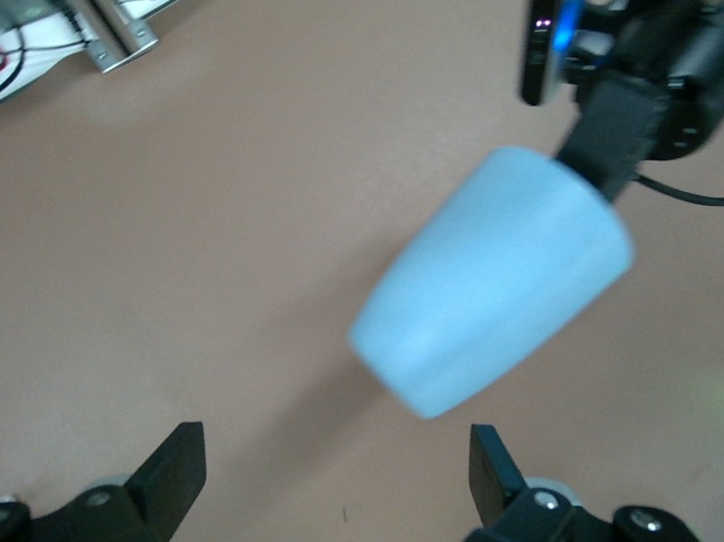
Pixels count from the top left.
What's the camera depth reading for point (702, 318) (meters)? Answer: Approximately 0.654m.
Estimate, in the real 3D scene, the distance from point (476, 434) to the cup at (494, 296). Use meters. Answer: Approximately 0.104m.
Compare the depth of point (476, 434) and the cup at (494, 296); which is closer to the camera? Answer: Point (476, 434).
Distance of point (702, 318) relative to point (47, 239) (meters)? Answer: Approximately 0.903m.
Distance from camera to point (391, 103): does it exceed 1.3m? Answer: No.
